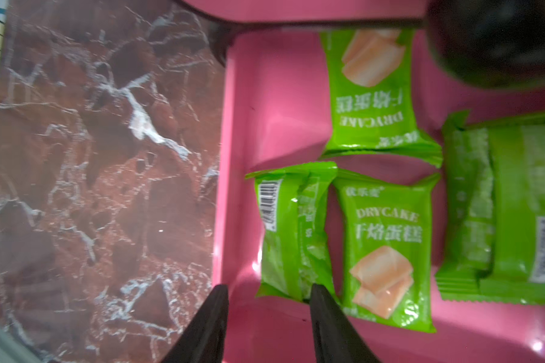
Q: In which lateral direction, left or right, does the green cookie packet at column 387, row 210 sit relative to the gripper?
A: right
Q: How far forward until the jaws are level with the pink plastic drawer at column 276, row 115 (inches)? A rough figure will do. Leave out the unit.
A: 3
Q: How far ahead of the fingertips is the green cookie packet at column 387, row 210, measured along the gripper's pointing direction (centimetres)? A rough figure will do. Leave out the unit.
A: 2
